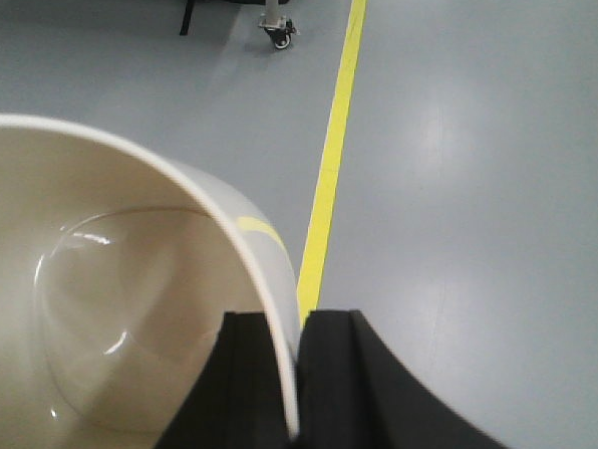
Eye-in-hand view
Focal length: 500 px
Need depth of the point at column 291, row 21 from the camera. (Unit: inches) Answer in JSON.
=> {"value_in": 69.6}
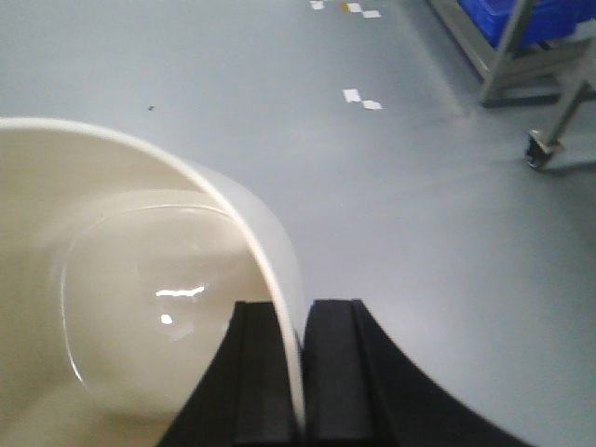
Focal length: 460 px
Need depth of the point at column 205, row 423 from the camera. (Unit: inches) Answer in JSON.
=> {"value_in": 3.1}
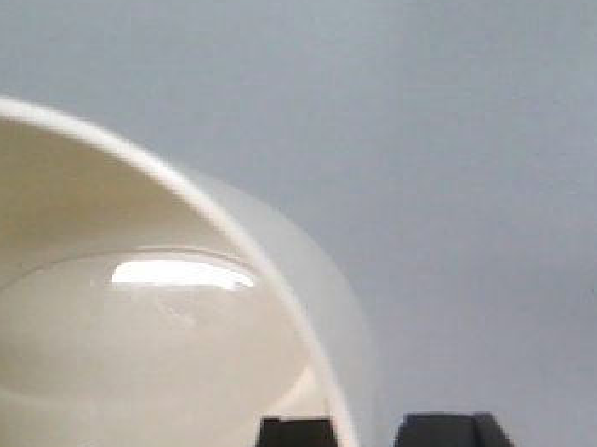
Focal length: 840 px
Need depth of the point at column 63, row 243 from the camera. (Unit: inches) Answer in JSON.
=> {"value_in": 6.3}
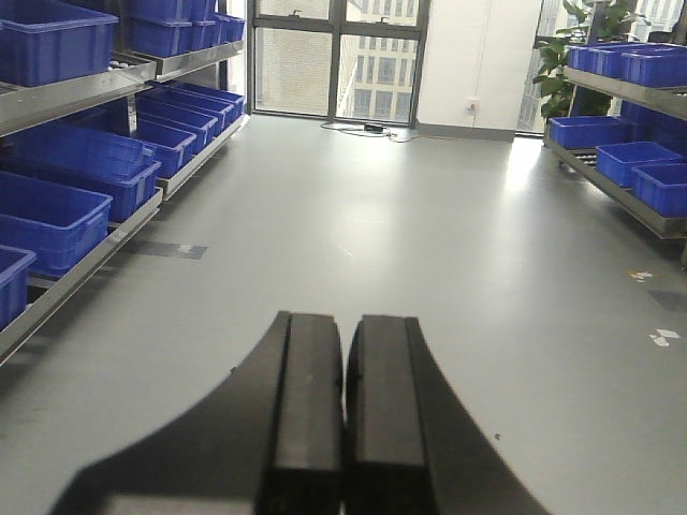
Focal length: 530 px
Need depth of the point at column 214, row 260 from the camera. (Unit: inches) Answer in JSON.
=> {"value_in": 85.0}
